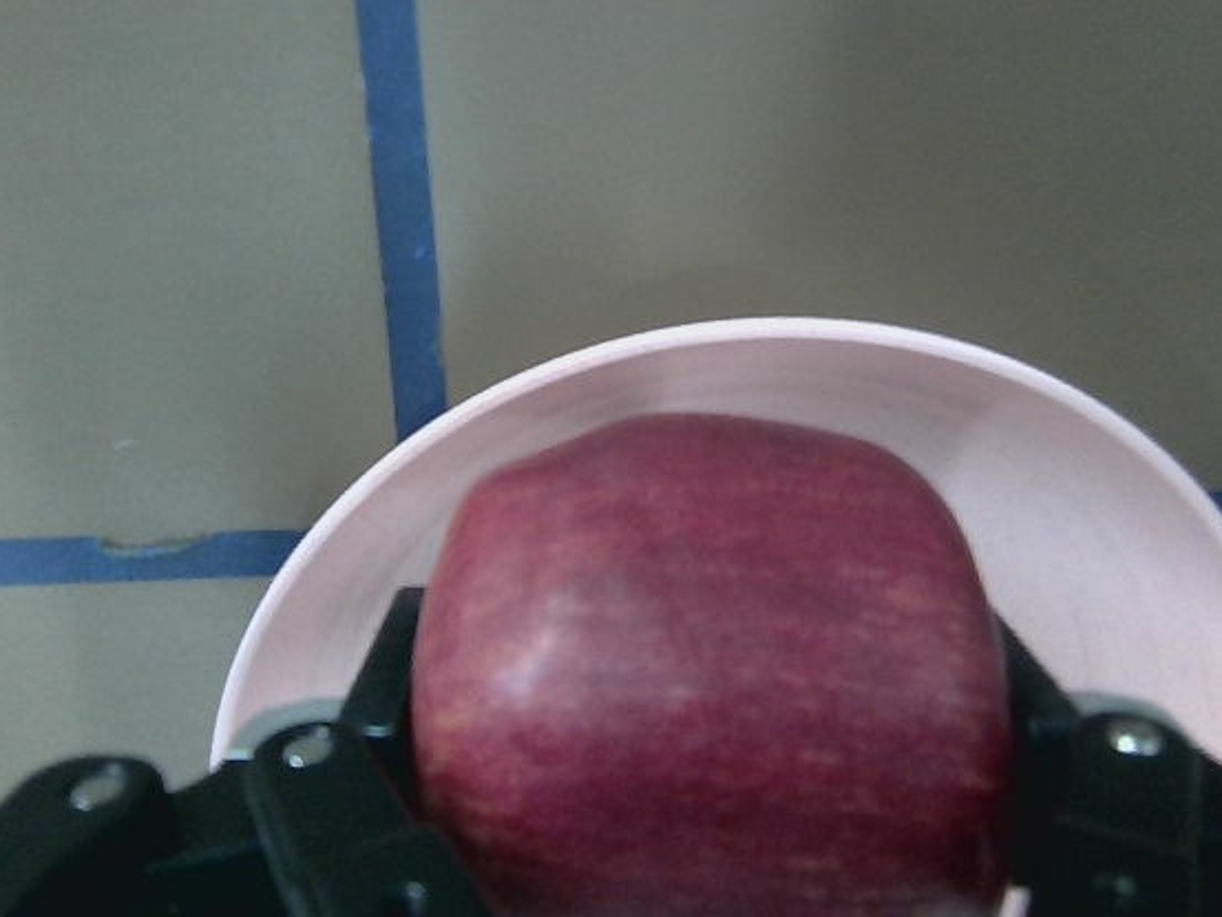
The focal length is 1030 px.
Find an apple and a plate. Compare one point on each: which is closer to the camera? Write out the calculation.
Apple: pixel (708, 672), depth ≈ 11.1 cm
Plate: pixel (1110, 557), depth ≈ 18.8 cm
Depths: 11.1 < 18.8
Closer: apple
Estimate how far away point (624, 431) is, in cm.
13.5
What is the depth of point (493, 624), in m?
0.117
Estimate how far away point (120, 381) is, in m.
0.188
